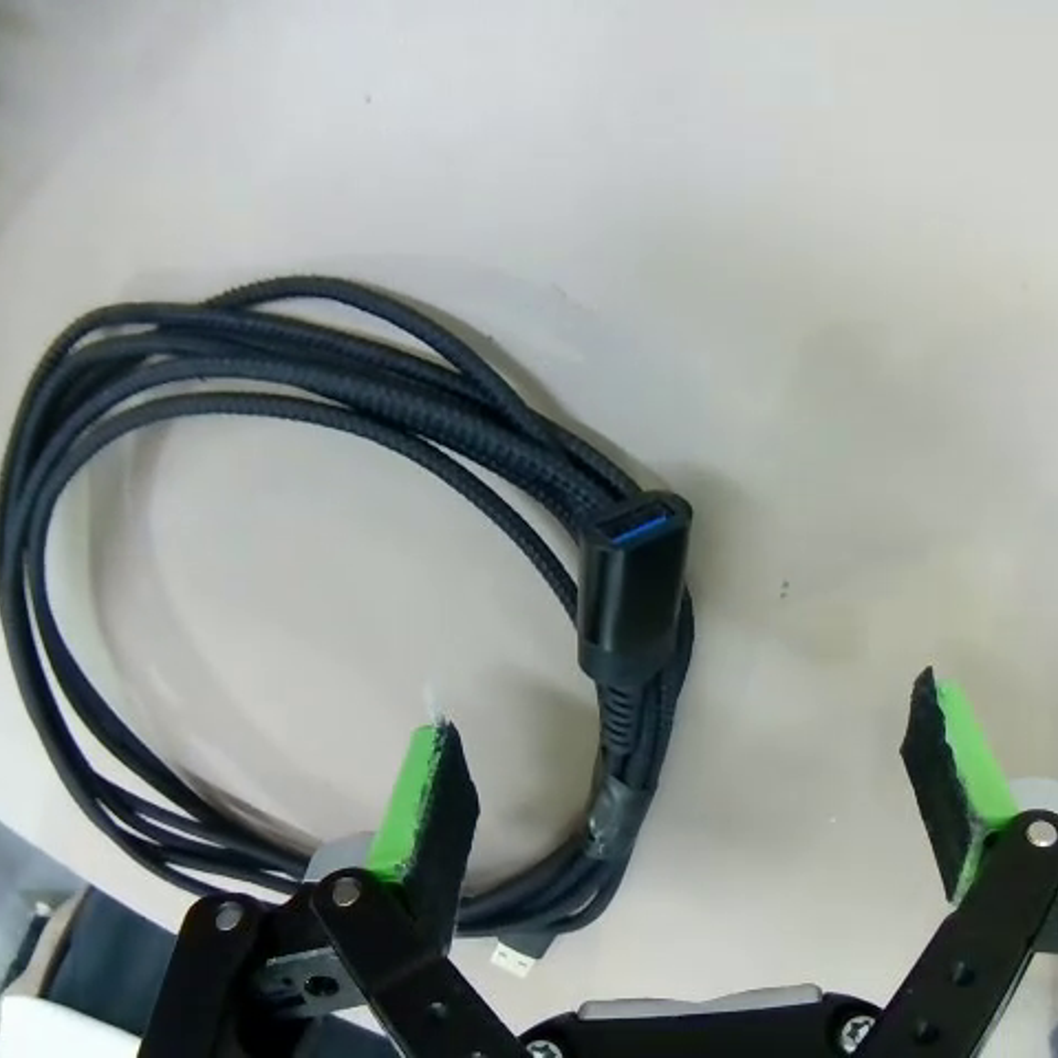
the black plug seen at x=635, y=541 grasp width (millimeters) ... 17
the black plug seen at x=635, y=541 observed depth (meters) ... 0.124
